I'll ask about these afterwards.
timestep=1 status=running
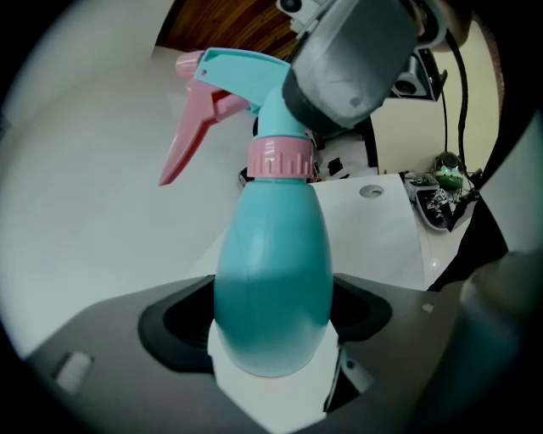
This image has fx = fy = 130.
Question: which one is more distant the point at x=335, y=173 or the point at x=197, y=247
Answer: the point at x=335, y=173

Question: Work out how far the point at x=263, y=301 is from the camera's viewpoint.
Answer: 3.1 in

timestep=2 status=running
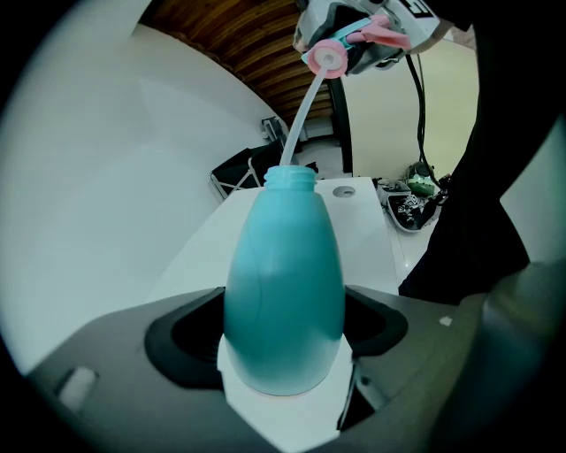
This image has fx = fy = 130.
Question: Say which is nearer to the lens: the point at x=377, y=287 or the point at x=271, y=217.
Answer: the point at x=271, y=217

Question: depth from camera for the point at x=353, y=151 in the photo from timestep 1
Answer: 88.7 in

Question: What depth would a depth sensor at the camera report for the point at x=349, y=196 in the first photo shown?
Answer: 12.5 in

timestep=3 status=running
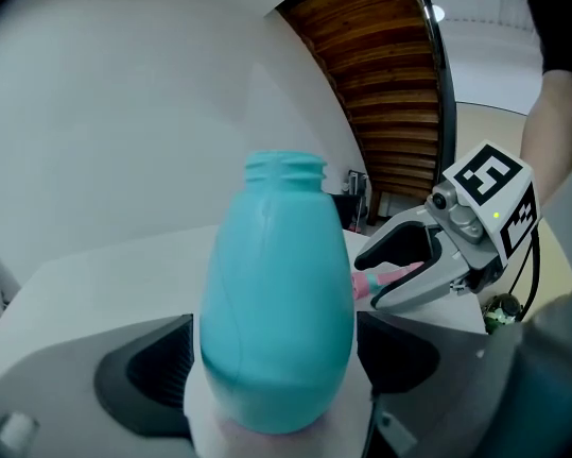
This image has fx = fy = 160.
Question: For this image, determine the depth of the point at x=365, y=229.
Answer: 107.8 in

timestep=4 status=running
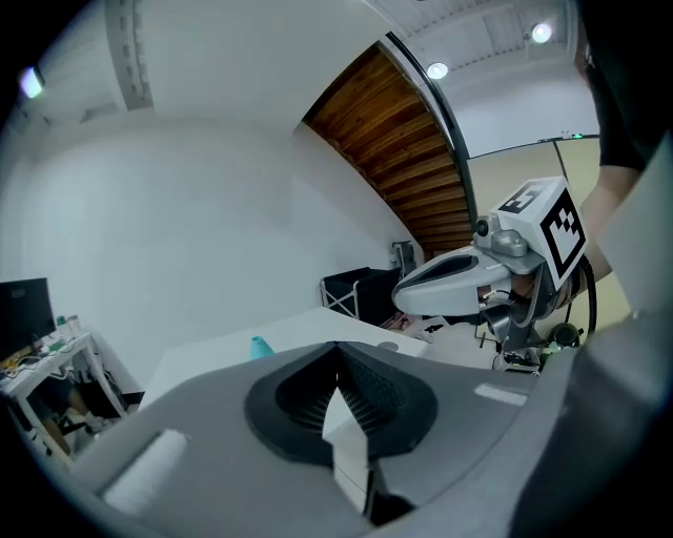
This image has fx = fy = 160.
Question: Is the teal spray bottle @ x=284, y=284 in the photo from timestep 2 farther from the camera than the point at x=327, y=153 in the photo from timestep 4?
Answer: no

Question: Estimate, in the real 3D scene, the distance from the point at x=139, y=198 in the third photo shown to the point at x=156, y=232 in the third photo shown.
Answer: 9.3 in

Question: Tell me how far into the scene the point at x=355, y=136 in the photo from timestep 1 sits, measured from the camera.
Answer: 114.5 in

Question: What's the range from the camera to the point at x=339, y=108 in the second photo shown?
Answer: 48.7 in

